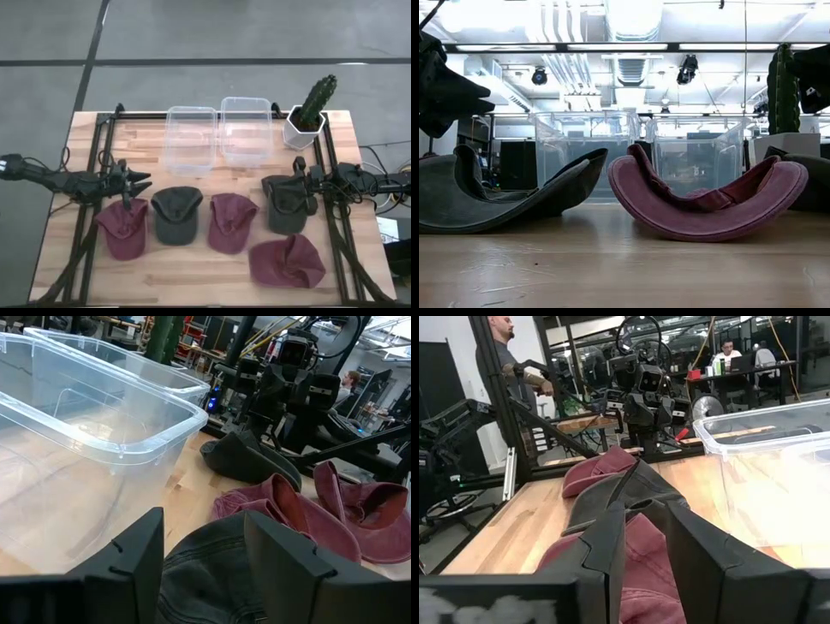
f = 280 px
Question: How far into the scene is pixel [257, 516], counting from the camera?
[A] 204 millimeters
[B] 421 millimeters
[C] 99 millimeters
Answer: [C] 99 millimeters

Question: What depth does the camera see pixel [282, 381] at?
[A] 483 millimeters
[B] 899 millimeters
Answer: [A] 483 millimeters

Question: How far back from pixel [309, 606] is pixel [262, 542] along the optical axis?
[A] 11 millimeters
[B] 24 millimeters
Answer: [B] 24 millimeters

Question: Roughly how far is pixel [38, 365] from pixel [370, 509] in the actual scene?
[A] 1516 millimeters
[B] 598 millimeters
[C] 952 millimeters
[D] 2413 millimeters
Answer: [B] 598 millimeters

